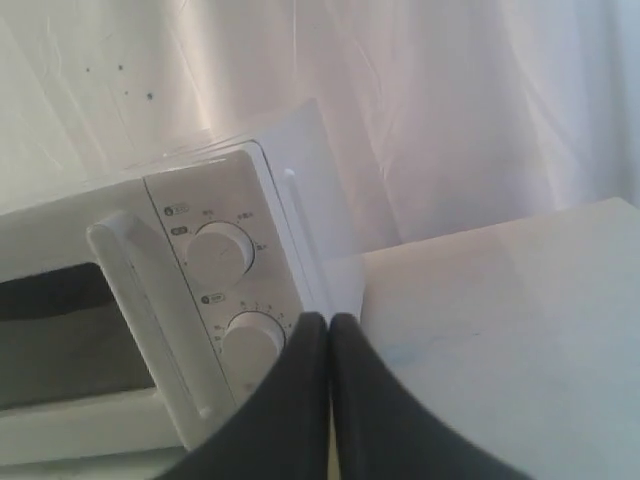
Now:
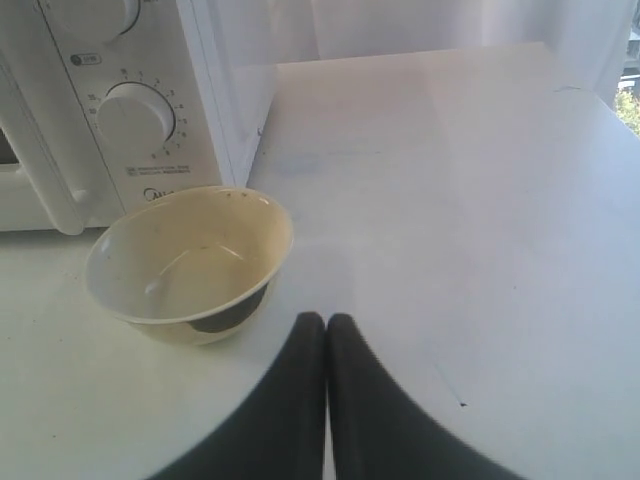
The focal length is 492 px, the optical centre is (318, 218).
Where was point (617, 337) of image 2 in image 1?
out of view
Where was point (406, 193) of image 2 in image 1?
[512, 378]
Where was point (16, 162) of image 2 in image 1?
[154, 386]
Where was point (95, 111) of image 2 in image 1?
[219, 338]
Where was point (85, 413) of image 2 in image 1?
out of view
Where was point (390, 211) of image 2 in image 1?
[499, 401]
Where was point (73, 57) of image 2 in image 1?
[203, 298]
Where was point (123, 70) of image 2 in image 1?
[242, 303]
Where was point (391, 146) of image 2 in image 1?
[487, 326]
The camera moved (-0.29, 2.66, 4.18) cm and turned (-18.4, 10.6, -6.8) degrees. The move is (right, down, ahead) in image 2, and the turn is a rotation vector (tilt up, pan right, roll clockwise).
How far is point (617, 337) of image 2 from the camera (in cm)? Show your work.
Match in image 1: out of view, so can't triangulate
Depth by eye ~ 28.5 cm
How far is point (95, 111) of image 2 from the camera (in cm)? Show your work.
Match in image 1: (219, 338)
Lens distortion: small
Corrected for the turn = (219, 338) rotated by (18.4, -10.6, 6.8) degrees = (118, 161)
Disparity in y = 161 - 111 = 50 px
Pixels from centre = 161 - 218 = -57 px
Depth = (focal length * move down - pixels from centre * move ahead) / disparity = (492 * 2.66 - (-57) * 4.18) / 50 = (1308.72 - (-238.26)) / 50 = 1546.98 / 50 = 30.9 cm
